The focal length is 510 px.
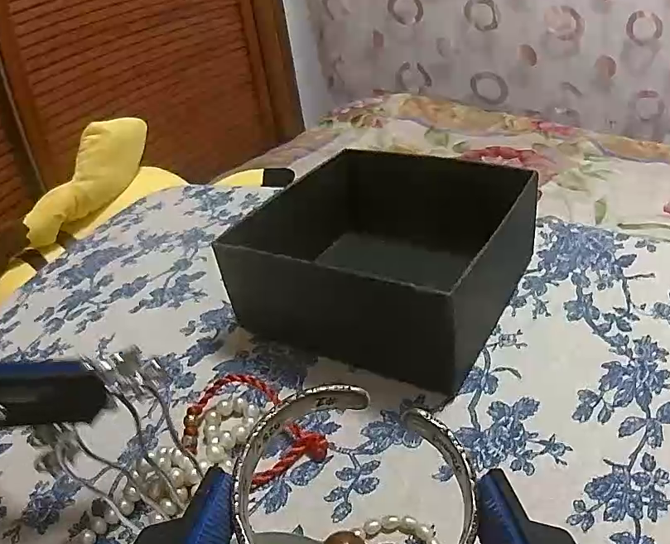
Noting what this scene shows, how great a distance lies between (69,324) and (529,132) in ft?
4.09

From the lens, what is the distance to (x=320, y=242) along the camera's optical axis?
0.33 meters

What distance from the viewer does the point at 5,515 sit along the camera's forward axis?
193 millimetres

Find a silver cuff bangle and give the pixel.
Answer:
(353, 499)

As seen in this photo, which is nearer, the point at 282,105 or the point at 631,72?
the point at 282,105

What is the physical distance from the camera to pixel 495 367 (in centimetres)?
22.6

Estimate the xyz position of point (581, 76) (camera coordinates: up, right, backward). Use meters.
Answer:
(0.815, 0.956, -1.764)

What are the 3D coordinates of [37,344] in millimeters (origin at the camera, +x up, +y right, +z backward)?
(-43, -209, -312)

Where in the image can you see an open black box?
(382, 267)

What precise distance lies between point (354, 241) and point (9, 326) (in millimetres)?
275

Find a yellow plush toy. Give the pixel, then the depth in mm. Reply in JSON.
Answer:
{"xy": [84, 208], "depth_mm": 666}

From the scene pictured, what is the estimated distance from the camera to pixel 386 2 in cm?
198.7

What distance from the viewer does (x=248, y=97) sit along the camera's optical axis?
4.401 feet

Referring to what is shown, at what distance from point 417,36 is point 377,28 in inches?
7.44

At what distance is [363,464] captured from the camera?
0.637 feet

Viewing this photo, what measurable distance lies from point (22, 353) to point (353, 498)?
264 millimetres

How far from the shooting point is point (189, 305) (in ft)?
1.02

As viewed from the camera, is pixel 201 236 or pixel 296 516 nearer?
pixel 296 516

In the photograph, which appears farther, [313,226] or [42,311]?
[42,311]

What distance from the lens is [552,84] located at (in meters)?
1.84

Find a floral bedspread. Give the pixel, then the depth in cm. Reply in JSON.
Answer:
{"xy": [566, 159], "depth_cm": 111.5}
